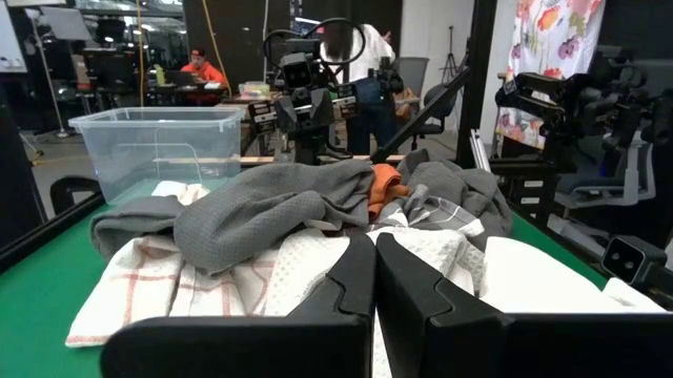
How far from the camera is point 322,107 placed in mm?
535

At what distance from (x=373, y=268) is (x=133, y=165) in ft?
2.040

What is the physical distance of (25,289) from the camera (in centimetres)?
36.0

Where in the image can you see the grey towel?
[263,214]

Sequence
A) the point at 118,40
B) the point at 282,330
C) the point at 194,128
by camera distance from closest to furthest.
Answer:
the point at 282,330 < the point at 194,128 < the point at 118,40

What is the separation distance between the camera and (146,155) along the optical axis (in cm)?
57.2

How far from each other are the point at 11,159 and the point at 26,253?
1.502 metres

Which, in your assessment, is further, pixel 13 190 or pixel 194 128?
pixel 13 190

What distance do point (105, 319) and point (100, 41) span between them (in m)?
4.296

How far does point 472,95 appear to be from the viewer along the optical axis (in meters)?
0.734

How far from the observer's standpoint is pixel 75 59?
3.465m

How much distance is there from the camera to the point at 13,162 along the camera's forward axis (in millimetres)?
1478

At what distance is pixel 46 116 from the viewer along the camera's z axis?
11.701 ft

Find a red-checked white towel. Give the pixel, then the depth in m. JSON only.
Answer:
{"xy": [158, 284], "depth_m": 0.303}

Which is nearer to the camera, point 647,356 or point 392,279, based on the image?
point 647,356

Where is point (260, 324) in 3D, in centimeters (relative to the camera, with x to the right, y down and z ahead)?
(-0.8, 1.4, 3.5)

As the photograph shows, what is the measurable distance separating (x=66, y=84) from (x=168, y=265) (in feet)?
14.457

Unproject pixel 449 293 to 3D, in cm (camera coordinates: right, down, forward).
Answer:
(2.1, 2.0, 6.6)

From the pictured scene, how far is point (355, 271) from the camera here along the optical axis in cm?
7.7
